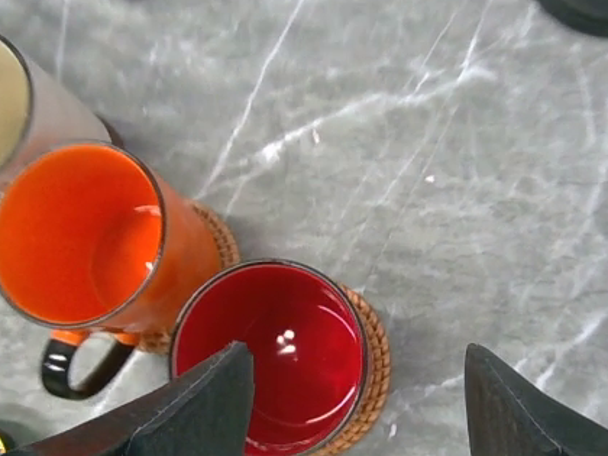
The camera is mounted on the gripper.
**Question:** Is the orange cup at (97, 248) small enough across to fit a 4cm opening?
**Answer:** No

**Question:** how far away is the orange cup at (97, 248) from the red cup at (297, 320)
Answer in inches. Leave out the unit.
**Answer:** 5

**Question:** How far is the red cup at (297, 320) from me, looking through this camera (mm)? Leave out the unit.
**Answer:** 324

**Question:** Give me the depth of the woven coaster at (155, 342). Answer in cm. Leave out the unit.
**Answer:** 33

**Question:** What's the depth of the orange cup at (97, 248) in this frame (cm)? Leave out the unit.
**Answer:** 34

